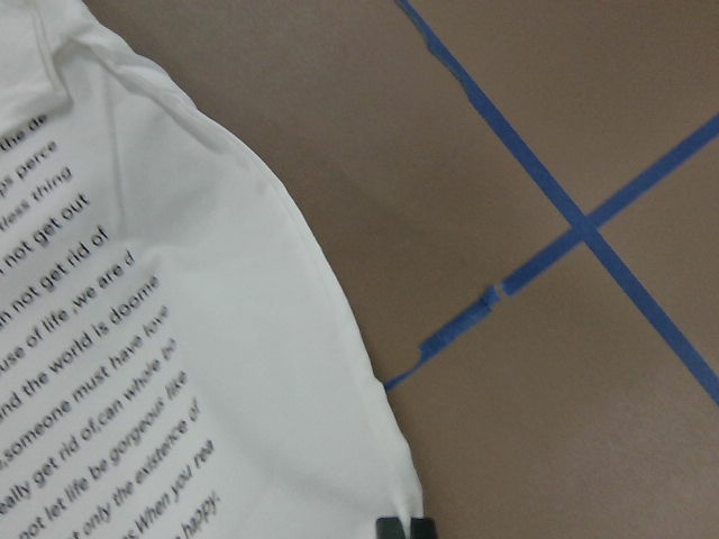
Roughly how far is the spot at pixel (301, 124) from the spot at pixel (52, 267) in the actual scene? The spot at pixel (301, 124) and the spot at pixel (52, 267) sit about 168 mm from each other.
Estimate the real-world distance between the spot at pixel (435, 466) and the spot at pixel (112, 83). A straight line from the spot at pixel (435, 466) to the spot at pixel (112, 83) would be 290 mm long.
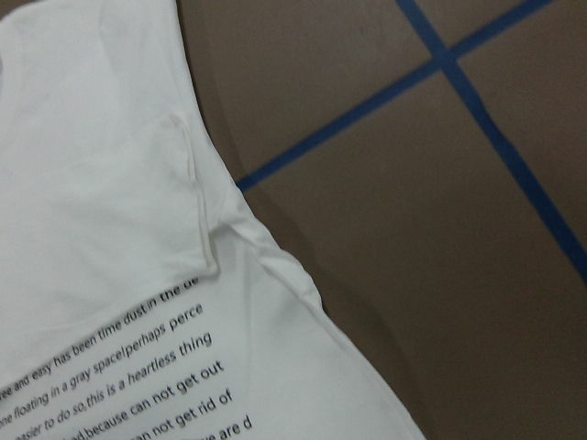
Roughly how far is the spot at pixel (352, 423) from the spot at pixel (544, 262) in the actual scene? The spot at pixel (352, 423) and the spot at pixel (544, 262) sit about 154 mm from each other.
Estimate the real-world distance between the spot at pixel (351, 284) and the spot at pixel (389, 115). A straight line from the spot at pixel (351, 284) to the spot at pixel (389, 115) would be 116 mm long.
